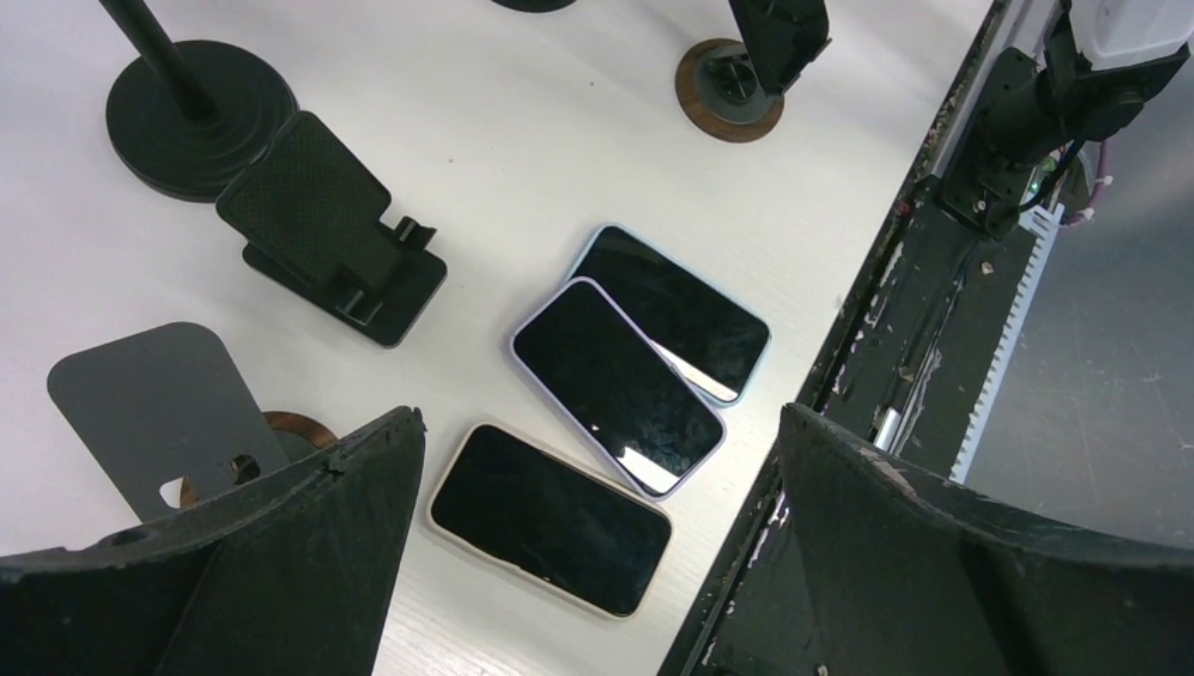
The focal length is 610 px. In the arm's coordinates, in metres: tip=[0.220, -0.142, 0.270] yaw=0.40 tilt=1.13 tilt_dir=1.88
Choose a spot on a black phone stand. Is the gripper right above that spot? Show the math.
Black phone stand: at (304, 203)
Where the gripper would land: (535, 462)
Offset right in the picture ≈ -0.124 m
Offset up in the picture ≈ 0.124 m
Picture right, in the arm's axes = (cos(yaw), sin(yaw)) = (cos(0.40), sin(0.40)) = (0.921, 0.389)
Picture up, in the arm's axes = (-sin(yaw), cos(yaw)) = (-0.389, 0.921)
Move = offset right × picture right + offset up × picture up = -0.124 × (0.921, 0.389) + 0.124 × (-0.389, 0.921) = (-0.162, 0.066) m
New position = tip + move = (0.220, -0.142) + (-0.162, 0.066) = (0.058, -0.076) m
Distance to move = √((-0.162)² + 0.066²) = 0.175 m
Lined up (within 0.02 m)? 0.175 ≥ 0.02, so no
